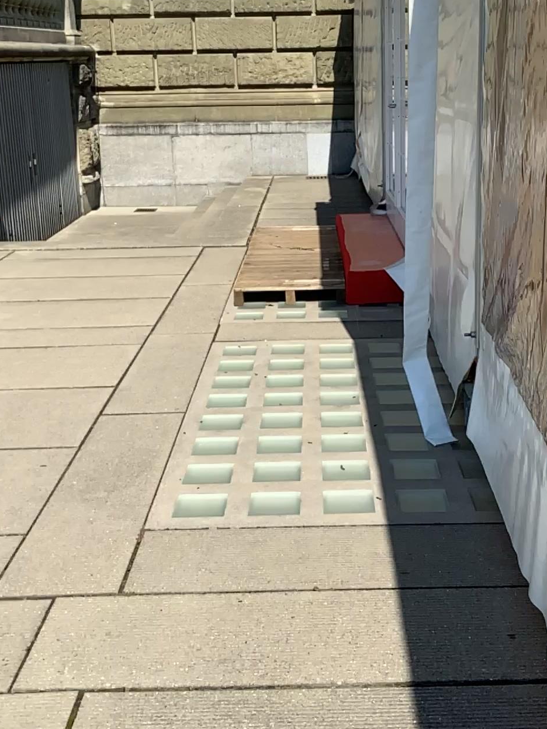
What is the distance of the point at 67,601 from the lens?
2923 mm

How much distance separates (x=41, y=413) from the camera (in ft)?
14.6

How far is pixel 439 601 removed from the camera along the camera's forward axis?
9.25ft

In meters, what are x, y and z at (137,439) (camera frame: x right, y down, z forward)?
(-0.59, 0.32, 4.12)

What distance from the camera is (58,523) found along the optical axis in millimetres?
3404

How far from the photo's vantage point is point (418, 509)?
341cm

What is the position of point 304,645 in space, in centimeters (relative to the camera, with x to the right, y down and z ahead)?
(9, 77, 264)

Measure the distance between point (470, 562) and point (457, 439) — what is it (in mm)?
989

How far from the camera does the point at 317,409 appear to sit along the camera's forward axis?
4438 mm

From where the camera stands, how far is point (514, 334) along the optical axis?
3.10 m

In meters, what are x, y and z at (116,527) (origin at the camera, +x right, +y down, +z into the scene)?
(-0.55, 0.56, 3.35)

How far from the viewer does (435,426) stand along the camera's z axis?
4097 millimetres

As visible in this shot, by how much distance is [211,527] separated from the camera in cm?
334
